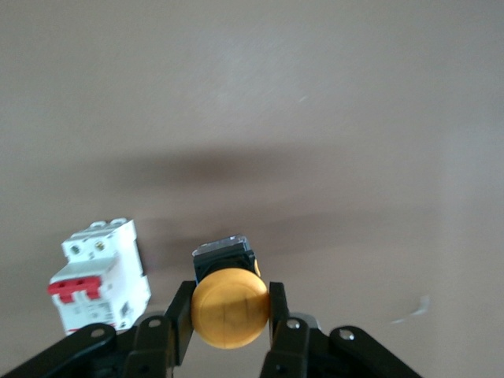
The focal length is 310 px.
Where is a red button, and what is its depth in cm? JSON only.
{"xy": [65, 287], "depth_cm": 19.4}
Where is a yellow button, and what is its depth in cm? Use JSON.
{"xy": [230, 306], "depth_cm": 14.3}
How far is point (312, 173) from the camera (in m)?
0.258
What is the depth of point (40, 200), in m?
0.250
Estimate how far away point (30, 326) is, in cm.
27.3
